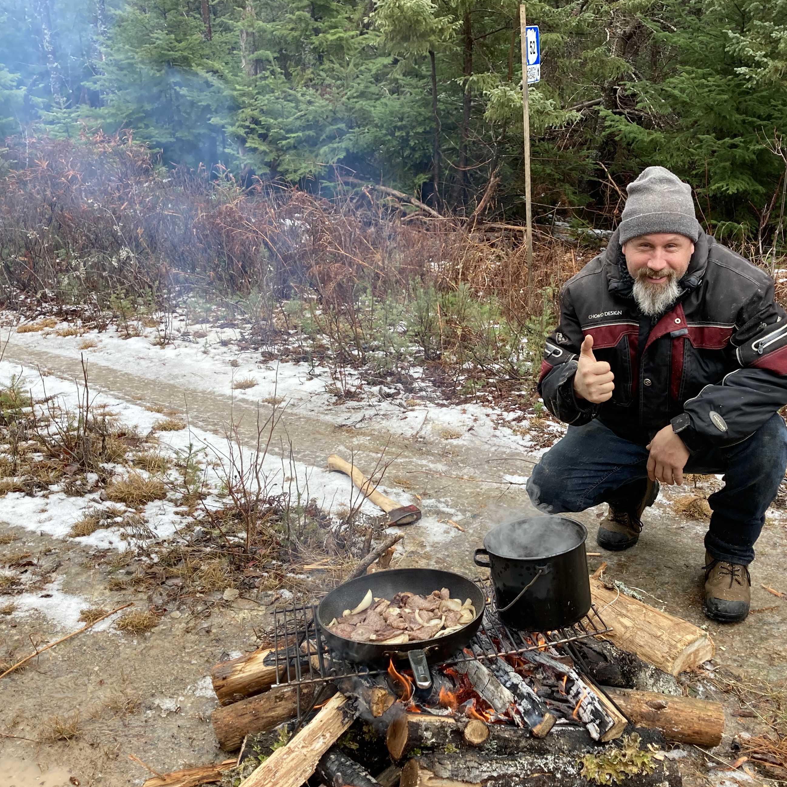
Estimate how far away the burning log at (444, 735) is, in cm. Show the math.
Endpoints: (385, 743), (486, 723)
True size ≈ 29.4 cm
Size in the image = √((486 - 385)² + (743 - 723)²) = 103 px
Focal length ≈ 720 px
Distance = focal length · true size / size in the image = 720 · 29.4 / 103 = 205.5 cm
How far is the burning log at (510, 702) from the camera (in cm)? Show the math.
Endpoints: (467, 659), (545, 736)
True size ≈ 33.2 cm
Size in the image = √((545 - 467)² + (736 - 659)²) = 110 px
Distance = focal length · true size / size in the image = 720 · 33.2 / 110 = 217.3 cm
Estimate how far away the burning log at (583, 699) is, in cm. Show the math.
Endpoints: (535, 651), (612, 740)
True size ≈ 35.6 cm
Size in the image = √((612 - 535)² + (740 - 651)²) = 118 px
Distance = focal length · true size / size in the image = 720 · 35.6 / 118 = 217.2 cm
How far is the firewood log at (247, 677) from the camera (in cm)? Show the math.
Endpoints: (213, 690), (274, 666)
True size ≈ 22.5 cm
Size in the image = √((274 - 213)² + (690 - 666)²) = 66 px
Distance = focal length · true size / size in the image = 720 · 22.5 / 66 = 245.5 cm
